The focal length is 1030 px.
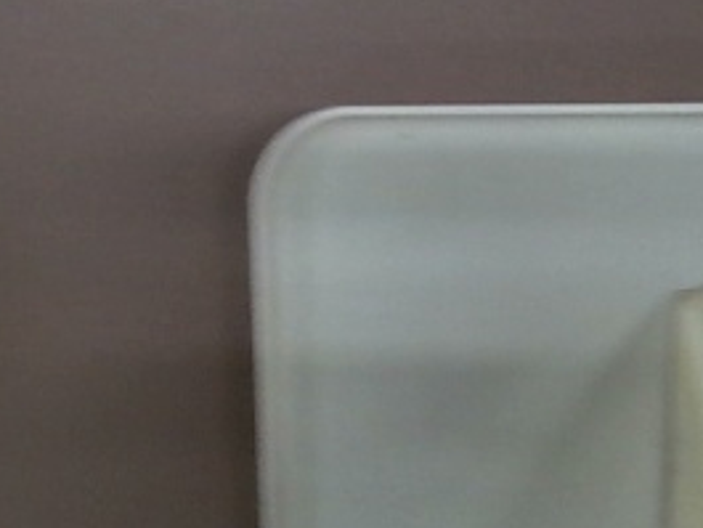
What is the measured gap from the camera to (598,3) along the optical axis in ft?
1.135

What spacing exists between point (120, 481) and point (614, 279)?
200mm

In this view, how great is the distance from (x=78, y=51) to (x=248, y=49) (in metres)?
0.059

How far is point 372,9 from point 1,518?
243mm

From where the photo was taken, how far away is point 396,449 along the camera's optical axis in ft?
1.275

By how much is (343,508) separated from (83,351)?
11.5 cm

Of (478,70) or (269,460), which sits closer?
(478,70)

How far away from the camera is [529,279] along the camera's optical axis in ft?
1.214

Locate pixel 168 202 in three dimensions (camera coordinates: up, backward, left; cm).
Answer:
(2.2, -36.7, 6.6)

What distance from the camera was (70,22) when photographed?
1.150 feet

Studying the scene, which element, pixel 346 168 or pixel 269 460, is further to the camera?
pixel 269 460

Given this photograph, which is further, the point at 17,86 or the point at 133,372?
the point at 133,372

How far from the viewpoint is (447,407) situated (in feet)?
1.259

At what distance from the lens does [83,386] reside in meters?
0.386

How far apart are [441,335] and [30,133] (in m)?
0.164

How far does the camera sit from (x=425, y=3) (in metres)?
0.347

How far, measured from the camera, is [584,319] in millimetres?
374

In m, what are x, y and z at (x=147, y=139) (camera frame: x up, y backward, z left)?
(0.044, -0.361, 0.072)

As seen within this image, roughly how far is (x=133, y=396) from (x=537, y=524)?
0.526 ft

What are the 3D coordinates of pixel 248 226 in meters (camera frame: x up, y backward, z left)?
(0.013, -0.368, 0.037)

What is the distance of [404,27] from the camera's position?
349 mm
